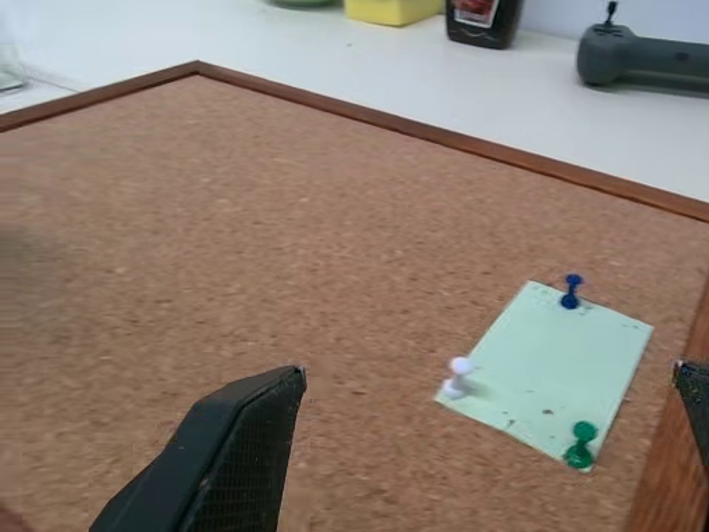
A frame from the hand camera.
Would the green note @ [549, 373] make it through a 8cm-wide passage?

yes

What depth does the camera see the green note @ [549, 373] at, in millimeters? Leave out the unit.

178

